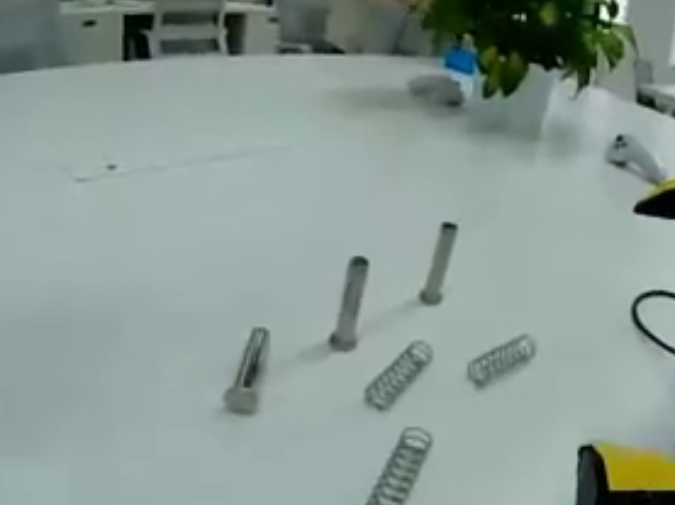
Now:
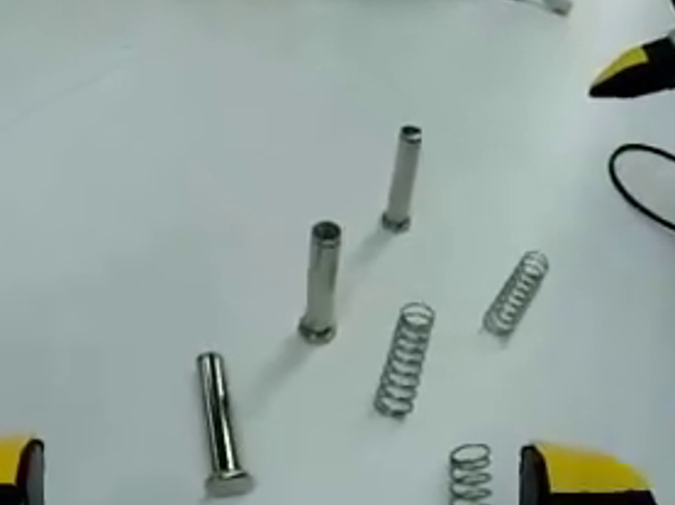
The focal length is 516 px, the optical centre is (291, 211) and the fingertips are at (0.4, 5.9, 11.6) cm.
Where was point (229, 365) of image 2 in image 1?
[271, 342]
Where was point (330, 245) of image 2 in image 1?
[359, 269]
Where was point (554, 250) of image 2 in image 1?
[551, 344]
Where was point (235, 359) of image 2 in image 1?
[277, 342]
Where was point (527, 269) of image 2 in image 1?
[518, 347]
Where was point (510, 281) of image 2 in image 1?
[499, 349]
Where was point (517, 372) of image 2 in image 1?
[481, 409]
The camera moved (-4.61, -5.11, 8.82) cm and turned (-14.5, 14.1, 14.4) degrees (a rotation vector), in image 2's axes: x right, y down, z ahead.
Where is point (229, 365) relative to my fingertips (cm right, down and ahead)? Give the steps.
In image 1: (271, 342)
Lens distortion: small
Corrected for the turn = (271, 342) rotated by (14.5, -14.1, -14.4) degrees = (161, 228)
Shift in y = 228 − 365 = -137 px
Pixels from centre = 228 − 211 = 17 px
Depth = (focal length × move down − pixels from centre × move ahead) ÷ shift = (516 × (-5.11) − 17 × 8.82) ÷ (-137) = (-2636.76 − 149.94) ÷ (-137) = -2786.7 ÷ (-137) = 20.3 cm
Right of the camera ≈ -2.6 cm
Down from the camera ≈ 6.3 cm
Offset = (right, down, depth) − fingertips = (-2.6, 6.3, 20.3) − (0.4, 5.9, 11.6) = (-3.0, 0.4, 8.7) cm
Between the fingers? no
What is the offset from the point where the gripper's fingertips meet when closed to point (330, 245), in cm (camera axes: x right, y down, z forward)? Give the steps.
In image 1: (359, 269)
Lens distortion: small
Corrected for the turn = (359, 269) rotated by (14.5, -14.1, -14.4) degrees = (228, 136)
Shift in y = 136 − 245 = -109 px
Pixels from centre = 136 − 211 = -75 px
Depth = (focal length × move down − pixels from centre × move ahead) ÷ shift = (516 × (-5.11) − (-75) × 8.82) ÷ (-109) = (-2636.76 − (-661.5)) ÷ (-109) = -1975.26 ÷ (-109) = 18.1 cm
Right of the camera = (x − centre x) × depth ÷ focal length = (330 − 291) × 18.1 ÷ 516 = 1.4 cm
Down from the camera = (y − centre y) × depth ÷ focal length = (245 − 211) × 18.1 ÷ 516 = 1.2 cm
Offset = (right, down, depth) − fingertips = (1.4, 1.2, 18.1) − (0.4, 5.9, 11.6) = (1.0, -4.7, 6.5) cm
Between the fingers? no
